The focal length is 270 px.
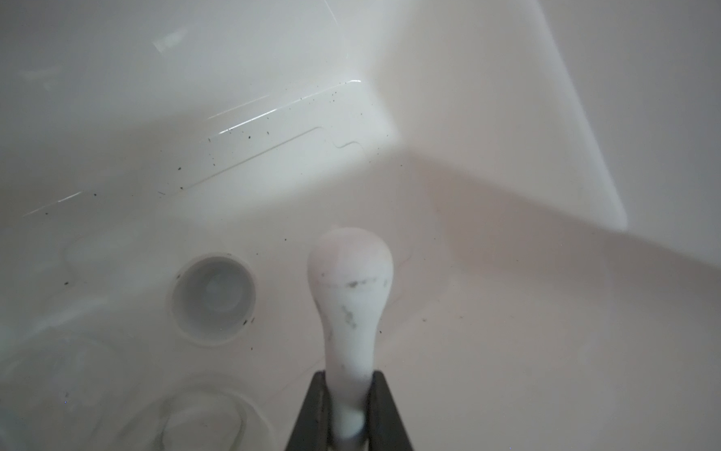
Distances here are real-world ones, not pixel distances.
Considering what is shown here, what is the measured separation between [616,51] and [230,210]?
0.663ft

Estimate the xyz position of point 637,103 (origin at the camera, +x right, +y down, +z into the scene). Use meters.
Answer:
(0.109, -0.045, 0.115)

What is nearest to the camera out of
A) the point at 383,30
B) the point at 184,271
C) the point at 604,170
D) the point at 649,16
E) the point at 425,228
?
the point at 649,16

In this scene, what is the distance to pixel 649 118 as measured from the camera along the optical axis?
114mm

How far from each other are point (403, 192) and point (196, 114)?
155mm

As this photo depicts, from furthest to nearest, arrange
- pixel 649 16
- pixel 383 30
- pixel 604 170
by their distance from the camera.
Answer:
pixel 383 30
pixel 604 170
pixel 649 16

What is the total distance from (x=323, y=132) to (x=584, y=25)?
0.487ft

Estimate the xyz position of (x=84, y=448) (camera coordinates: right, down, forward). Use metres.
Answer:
(-0.151, 0.114, 0.139)

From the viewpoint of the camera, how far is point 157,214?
0.525ft

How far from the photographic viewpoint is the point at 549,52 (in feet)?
0.420

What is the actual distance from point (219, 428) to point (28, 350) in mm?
107

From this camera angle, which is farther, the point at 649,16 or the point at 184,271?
the point at 184,271

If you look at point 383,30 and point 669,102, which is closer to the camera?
point 669,102

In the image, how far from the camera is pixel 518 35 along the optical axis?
0.134 m

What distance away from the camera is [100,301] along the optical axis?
0.146 metres

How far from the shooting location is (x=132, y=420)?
0.477 feet

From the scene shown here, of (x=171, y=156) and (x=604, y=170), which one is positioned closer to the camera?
(x=604, y=170)

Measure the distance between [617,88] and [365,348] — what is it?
5.44 inches

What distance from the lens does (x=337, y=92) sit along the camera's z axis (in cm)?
21.2

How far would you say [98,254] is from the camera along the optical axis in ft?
0.485

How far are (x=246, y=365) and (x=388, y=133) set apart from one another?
0.188 meters

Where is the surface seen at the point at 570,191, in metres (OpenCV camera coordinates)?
(0.108, -0.016, 0.147)

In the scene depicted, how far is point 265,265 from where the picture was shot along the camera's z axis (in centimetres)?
17.9
